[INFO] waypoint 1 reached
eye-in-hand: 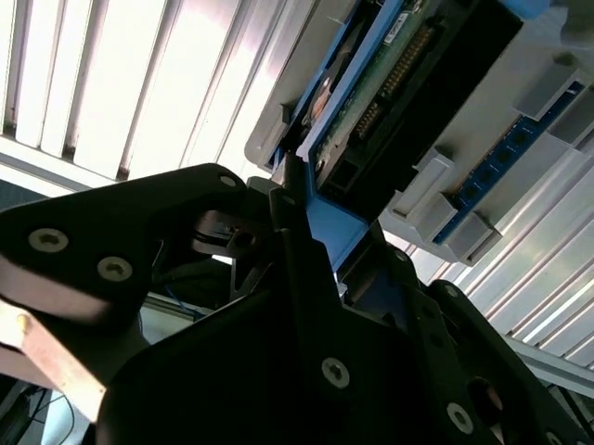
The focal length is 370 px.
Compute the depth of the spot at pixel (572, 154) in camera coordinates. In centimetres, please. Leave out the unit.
27.4
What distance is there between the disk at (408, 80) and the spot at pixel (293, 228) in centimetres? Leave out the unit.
5.2
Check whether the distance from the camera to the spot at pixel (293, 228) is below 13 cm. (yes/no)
Yes.
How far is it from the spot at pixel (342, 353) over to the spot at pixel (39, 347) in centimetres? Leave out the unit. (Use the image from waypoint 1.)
5.5
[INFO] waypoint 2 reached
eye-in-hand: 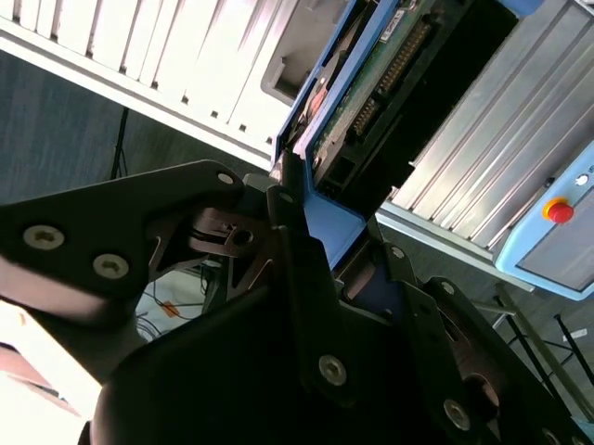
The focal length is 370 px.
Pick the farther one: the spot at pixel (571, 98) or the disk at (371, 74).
spot at pixel (571, 98)
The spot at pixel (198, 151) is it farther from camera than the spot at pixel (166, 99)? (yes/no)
Yes.
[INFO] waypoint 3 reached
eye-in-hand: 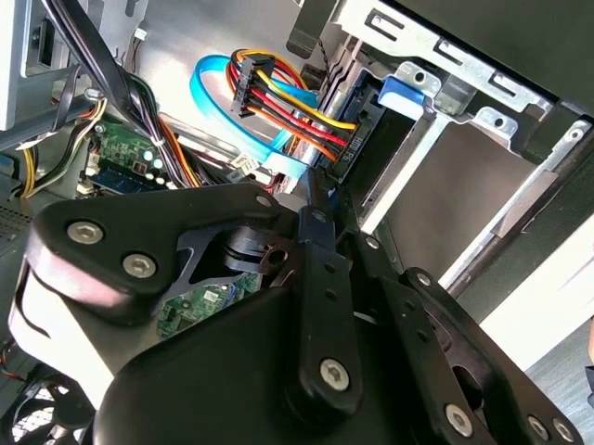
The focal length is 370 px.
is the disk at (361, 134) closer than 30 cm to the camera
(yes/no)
Yes.
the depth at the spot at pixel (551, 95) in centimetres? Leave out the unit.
12.4
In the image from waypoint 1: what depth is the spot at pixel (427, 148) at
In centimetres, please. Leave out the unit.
10.7
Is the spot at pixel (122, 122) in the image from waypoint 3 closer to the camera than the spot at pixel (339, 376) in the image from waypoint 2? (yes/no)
No.
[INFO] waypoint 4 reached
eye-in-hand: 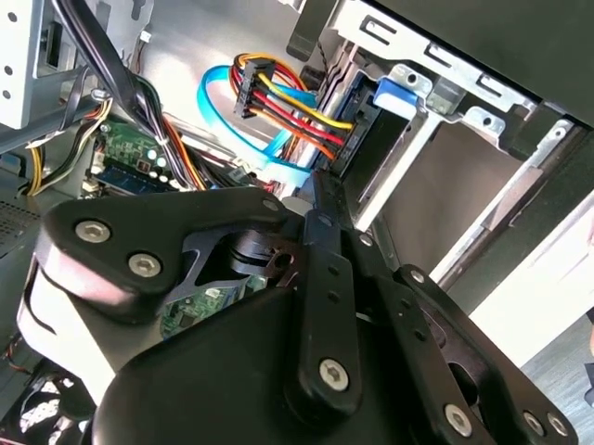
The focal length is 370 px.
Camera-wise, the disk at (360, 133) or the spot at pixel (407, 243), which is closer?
disk at (360, 133)
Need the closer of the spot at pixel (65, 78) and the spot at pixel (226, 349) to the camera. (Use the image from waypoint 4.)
spot at pixel (226, 349)
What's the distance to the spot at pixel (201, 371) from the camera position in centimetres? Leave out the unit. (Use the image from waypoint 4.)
6.3
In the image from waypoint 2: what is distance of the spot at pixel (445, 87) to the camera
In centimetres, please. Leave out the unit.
11.3
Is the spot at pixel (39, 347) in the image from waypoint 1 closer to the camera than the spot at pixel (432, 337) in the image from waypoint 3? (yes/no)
Yes.
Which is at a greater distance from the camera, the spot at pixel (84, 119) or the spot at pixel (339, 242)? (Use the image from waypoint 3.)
spot at pixel (84, 119)
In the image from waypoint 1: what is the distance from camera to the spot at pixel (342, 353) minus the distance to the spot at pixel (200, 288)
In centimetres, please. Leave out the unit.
-127.7
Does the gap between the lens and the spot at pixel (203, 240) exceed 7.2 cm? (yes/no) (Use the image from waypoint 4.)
Yes.
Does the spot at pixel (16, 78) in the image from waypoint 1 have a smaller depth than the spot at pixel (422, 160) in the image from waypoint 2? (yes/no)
Yes.
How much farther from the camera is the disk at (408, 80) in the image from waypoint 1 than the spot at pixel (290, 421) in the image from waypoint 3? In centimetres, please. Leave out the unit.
3.9
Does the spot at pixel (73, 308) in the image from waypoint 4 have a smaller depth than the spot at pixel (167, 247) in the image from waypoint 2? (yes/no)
Yes.
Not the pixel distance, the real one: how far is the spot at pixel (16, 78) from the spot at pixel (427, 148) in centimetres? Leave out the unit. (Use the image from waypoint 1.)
27.0
